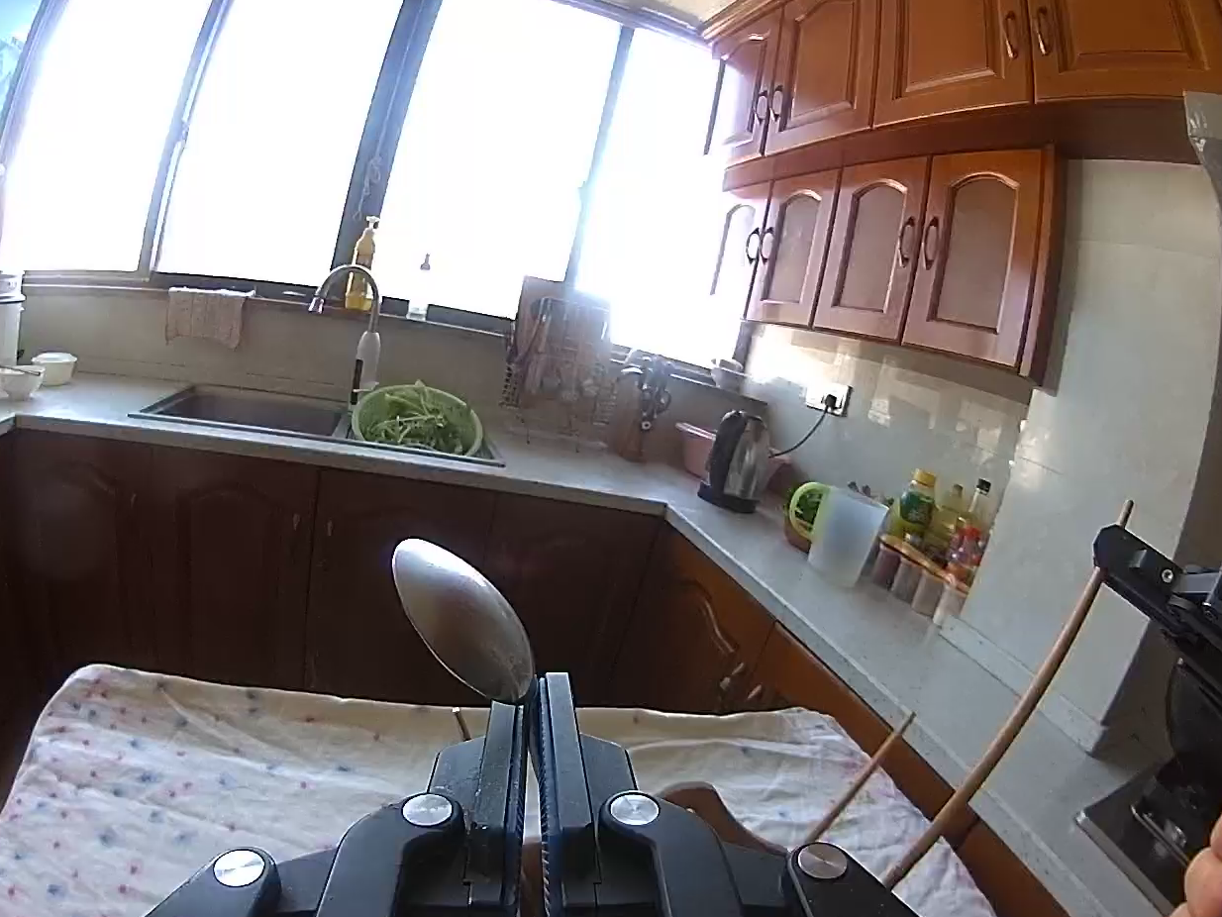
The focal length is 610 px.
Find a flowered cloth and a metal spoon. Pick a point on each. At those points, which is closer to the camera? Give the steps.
Flowered cloth: at (157, 758), depth ≈ 38.8 cm
Metal spoon: at (464, 619), depth ≈ 12.1 cm
Comparison: 12.1 < 38.8
Answer: metal spoon
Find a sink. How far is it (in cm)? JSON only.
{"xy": [237, 406], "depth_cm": 139.8}
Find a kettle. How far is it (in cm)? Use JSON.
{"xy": [737, 460], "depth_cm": 135.2}
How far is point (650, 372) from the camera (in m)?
1.589
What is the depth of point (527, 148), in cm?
163.1
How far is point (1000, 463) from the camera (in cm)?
96.0
